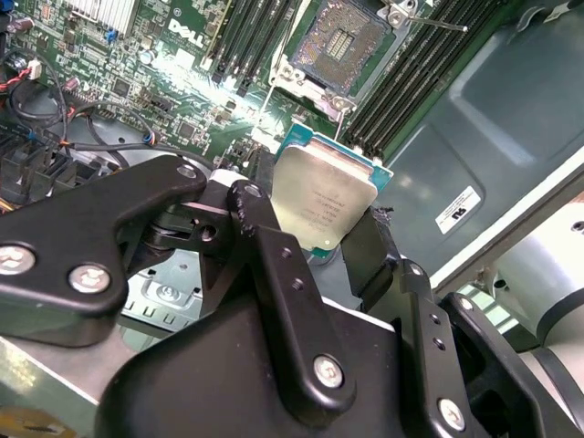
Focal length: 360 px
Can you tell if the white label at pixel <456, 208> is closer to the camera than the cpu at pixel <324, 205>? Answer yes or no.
no
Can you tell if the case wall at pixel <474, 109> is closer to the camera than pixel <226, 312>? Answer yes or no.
no
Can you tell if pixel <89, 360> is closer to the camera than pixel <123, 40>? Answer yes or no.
yes
